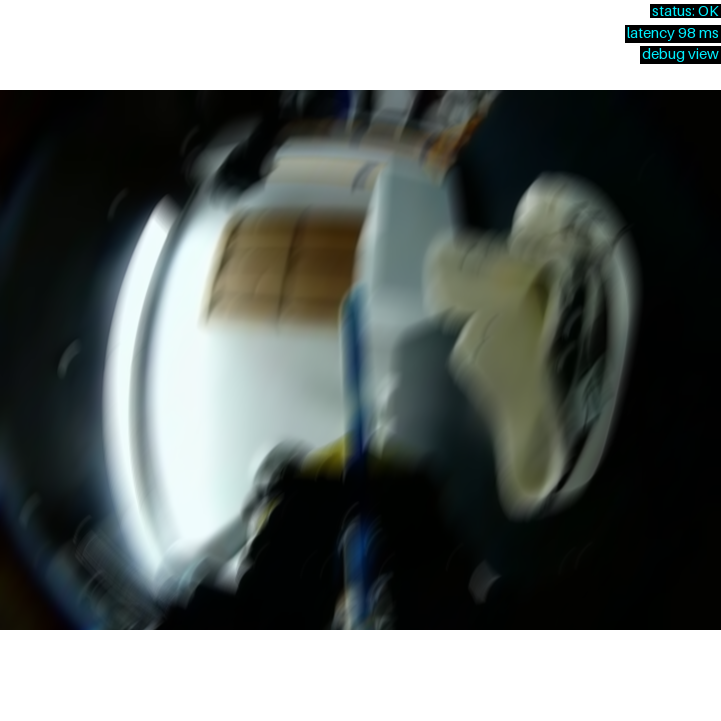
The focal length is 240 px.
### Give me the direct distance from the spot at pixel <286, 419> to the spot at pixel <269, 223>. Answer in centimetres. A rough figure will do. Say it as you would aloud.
one hundred thirty-eight centimetres

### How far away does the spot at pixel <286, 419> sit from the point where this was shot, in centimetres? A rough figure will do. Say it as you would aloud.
one hundred forty-five centimetres

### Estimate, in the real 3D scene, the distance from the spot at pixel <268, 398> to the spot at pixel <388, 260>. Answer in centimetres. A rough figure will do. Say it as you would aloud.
one hundred thirty-five centimetres

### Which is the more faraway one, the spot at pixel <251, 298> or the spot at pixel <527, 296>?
the spot at pixel <251, 298>

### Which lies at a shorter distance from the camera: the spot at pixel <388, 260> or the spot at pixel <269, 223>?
the spot at pixel <388, 260>

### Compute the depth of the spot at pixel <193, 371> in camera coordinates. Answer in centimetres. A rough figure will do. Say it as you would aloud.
one hundred thirty-eight centimetres

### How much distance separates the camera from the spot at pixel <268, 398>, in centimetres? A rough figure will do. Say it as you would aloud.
one hundred forty-five centimetres

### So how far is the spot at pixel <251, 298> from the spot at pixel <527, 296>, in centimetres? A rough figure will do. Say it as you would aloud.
one hundred fifty-five centimetres

